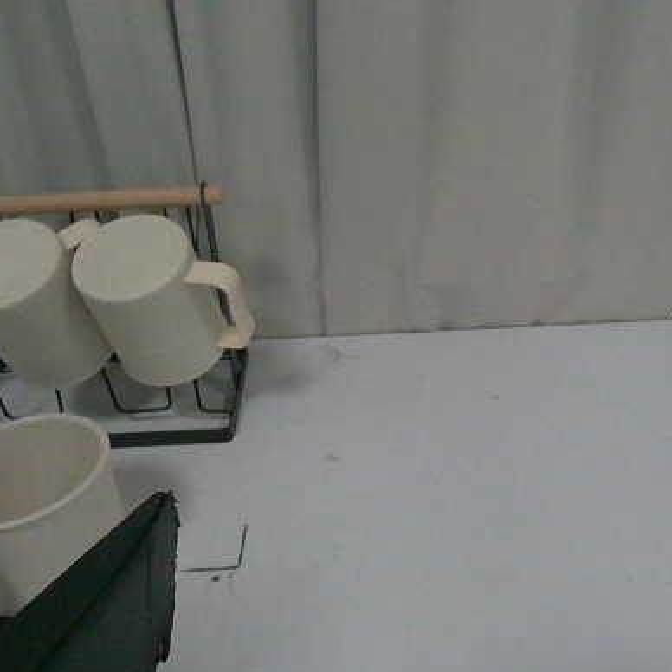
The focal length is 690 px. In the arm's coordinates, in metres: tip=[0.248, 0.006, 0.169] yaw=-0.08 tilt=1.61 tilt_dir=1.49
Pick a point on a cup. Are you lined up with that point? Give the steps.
Cup: pixel (12, 497)
Where the gripper would land if lowered vertically: below the image
Error right in the image: about -0.229 m
Error up in the image: about 0.236 m
Image right, in the arm's axes = (cos(yaw), sin(yaw)) = (cos(-0.08), sin(-0.08)) = (0.997, -0.080)
Image up, in the arm's axes = (-sin(yaw), cos(yaw)) = (0.080, 0.997)
Move = error right * image right + error up * image up = -0.229 * (0.997, -0.080) + 0.236 * (0.080, 0.997) = (-0.209, 0.254) m
New position = tip + move = (0.248, 0.006) + (-0.209, 0.254) = (0.039, 0.260) m
Distance to move = sqrt((-0.209)^2 + 0.254^2) = 0.329 m
Lined up (within 0.02 m)? 0.329 >= 0.02, so no
